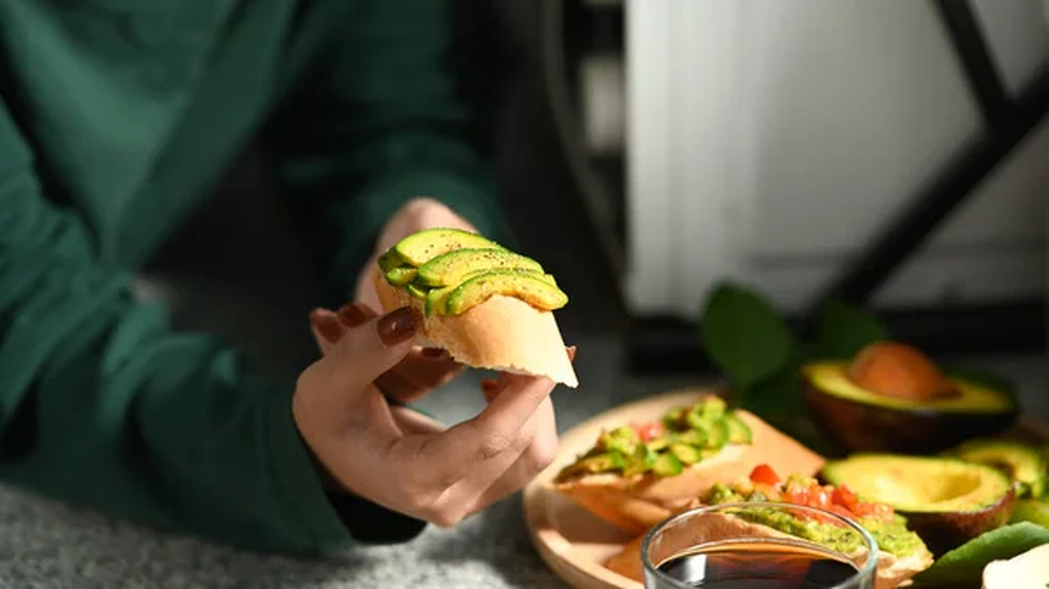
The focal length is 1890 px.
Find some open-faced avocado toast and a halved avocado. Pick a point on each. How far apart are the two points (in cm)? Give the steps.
Open-faced avocado toast: at (675, 462), depth: about 74.4 cm
Halved avocado: at (903, 415), depth: about 79.4 cm
Difference in the image plane: about 10.1 cm
Depth difference = 79.4 - 74.4 = 5.0 cm
Distance = sqrt(difference in the image plane^2 + depth difference^2) = sqrt(10.1^2 + 5.0^2) = 11.3 cm
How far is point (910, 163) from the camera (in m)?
0.95
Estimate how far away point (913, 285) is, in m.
0.97
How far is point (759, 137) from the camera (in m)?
0.94
